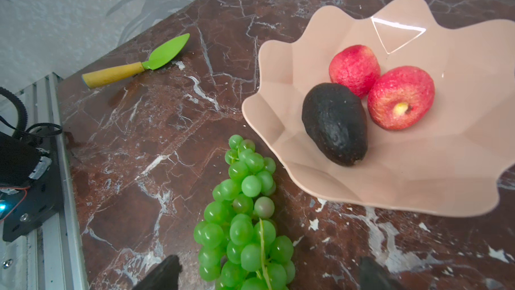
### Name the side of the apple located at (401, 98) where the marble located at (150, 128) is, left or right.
left

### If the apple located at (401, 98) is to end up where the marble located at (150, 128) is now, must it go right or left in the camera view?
left

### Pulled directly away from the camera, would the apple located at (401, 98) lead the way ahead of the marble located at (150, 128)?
no

